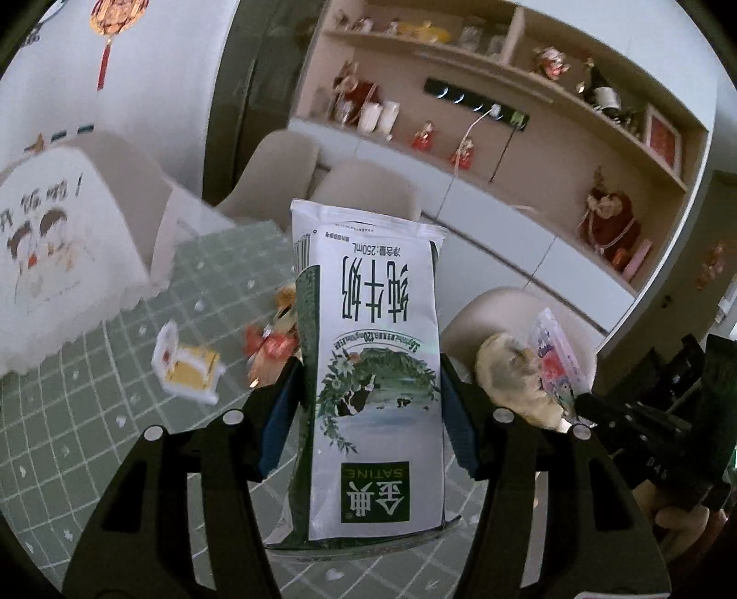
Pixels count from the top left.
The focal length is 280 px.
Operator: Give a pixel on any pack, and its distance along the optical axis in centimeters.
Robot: (557,359), 18.1 cm
